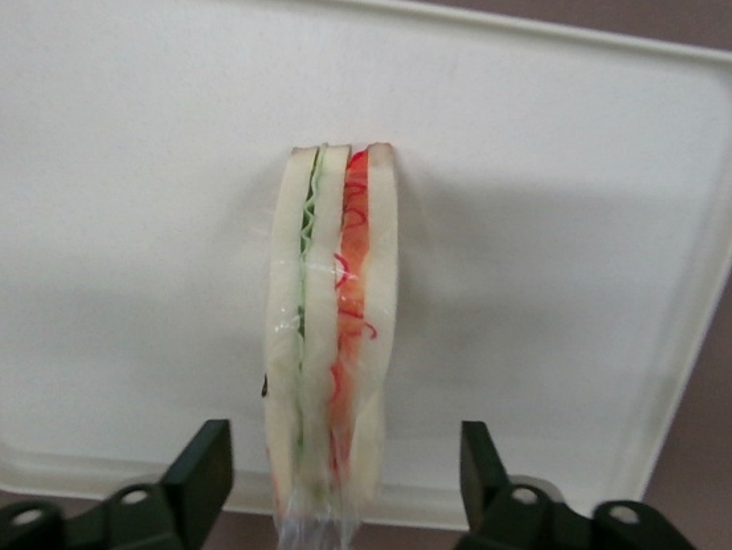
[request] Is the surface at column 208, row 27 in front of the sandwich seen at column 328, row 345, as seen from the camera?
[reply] no
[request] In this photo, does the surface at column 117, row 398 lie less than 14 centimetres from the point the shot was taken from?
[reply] no
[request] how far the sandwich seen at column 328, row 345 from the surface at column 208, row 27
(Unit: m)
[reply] They're about 0.141 metres apart.
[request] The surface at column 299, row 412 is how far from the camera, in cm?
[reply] Maybe 17.6 centimetres.
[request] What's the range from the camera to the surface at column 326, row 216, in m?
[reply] Approximately 0.206 metres.
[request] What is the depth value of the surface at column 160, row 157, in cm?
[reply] Approximately 23.3 centimetres.
